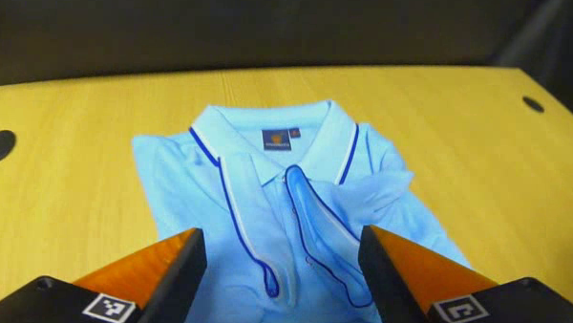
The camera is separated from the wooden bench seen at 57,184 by 23 centimeters.
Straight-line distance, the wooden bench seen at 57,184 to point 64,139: 6 centimeters.
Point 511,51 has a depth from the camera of 49 centimeters.
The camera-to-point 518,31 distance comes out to 44 centimeters.
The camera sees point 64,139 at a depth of 26 centimeters.
